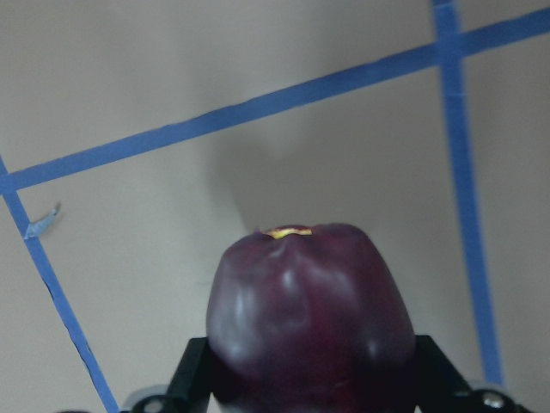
Point (357,259) and the maroon apple @ (304,318) are 3.0 centimetres apart.
Between point (158,185) and the maroon apple @ (304,318), the greater distance from the camera belongs to point (158,185).
In this photo, of point (502,151) and point (357,259), the one closer to the camera is point (357,259).
